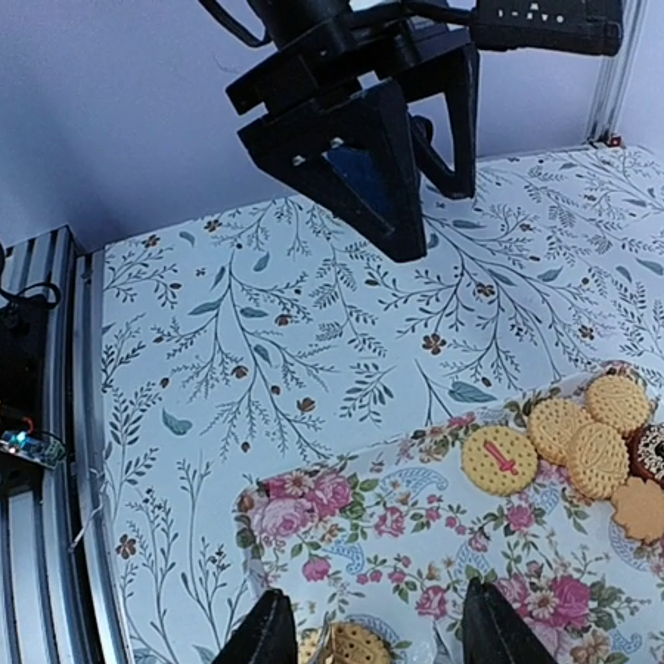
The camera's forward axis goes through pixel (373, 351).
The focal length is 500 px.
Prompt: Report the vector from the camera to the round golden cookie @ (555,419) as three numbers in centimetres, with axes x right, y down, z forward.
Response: [11.9, 4.5, 31.0]

